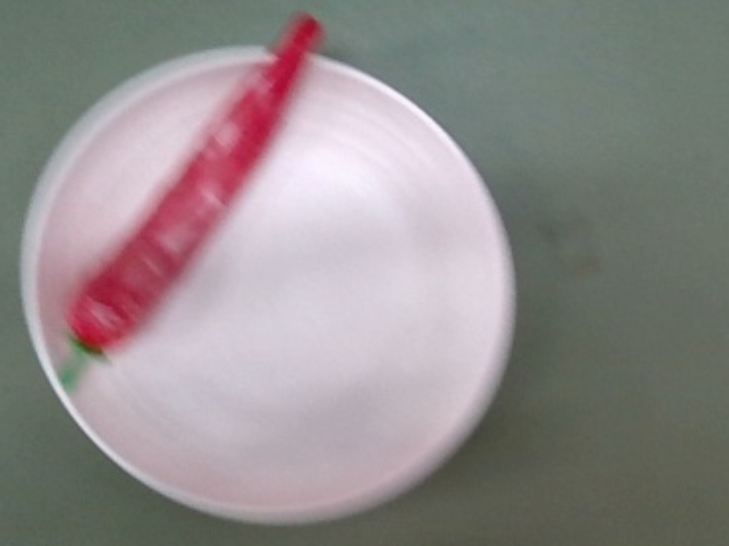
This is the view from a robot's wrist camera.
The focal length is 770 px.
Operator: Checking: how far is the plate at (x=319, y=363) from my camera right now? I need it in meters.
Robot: 0.350
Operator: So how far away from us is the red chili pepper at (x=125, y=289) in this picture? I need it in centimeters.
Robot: 31.0
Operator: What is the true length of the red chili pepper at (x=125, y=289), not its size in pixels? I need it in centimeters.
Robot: 14.5
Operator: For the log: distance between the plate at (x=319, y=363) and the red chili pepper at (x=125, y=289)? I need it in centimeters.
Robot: 8.7
